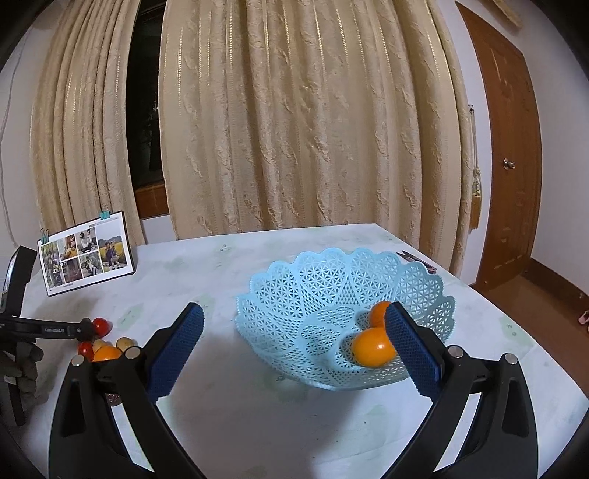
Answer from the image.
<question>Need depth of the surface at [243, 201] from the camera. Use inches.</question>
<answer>Approx. 30.8 in.</answer>
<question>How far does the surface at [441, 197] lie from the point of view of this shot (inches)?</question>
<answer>Approx. 29.2 in.</answer>
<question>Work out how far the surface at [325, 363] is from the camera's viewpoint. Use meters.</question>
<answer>Approx. 0.193 m.</answer>
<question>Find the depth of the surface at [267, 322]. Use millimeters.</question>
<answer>Approx. 227 mm.</answer>
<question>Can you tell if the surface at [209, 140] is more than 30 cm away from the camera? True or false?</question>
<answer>True.</answer>
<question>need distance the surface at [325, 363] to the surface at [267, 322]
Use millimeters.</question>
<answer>Approx. 74 mm.</answer>
